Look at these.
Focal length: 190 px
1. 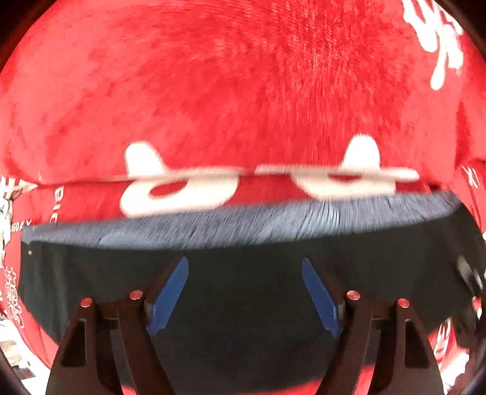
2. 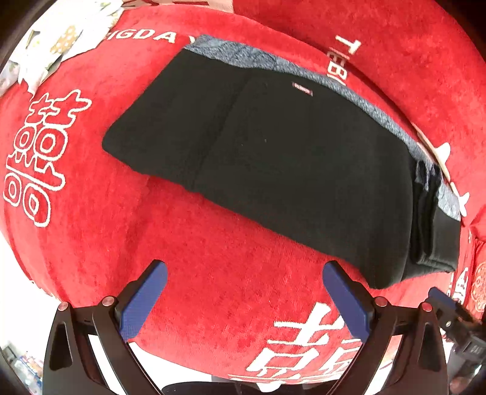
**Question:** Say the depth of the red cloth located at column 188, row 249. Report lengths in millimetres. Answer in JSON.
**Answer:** {"estimate_mm": 151}

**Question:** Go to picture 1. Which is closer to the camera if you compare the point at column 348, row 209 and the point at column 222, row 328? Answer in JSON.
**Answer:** {"estimate": "point at column 222, row 328"}

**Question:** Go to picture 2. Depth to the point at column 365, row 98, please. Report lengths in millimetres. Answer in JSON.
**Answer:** {"estimate_mm": 190}

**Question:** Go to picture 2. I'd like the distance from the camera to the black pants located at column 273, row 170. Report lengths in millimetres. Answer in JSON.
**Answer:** {"estimate_mm": 134}

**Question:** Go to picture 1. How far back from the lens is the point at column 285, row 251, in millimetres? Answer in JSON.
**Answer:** {"estimate_mm": 183}

